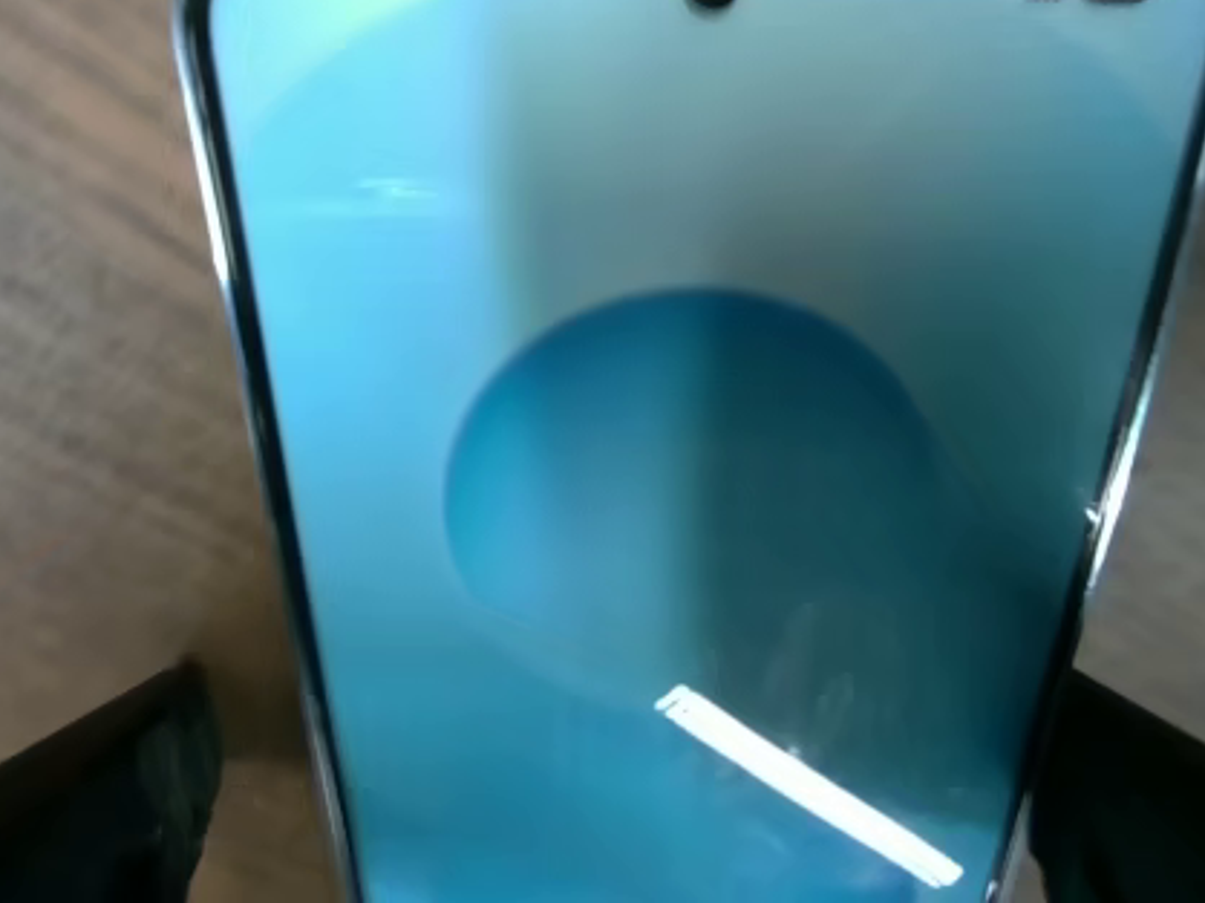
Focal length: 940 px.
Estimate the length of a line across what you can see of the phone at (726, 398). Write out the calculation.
True size ~ 7.4 cm
Endpoints: (245, 382), (1141, 413)
Size in pixels = sqrt((1141 - 245)**2 + (413 - 382)**2) = 897 px
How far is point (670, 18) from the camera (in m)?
0.062
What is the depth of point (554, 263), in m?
0.068
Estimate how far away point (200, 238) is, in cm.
7.6
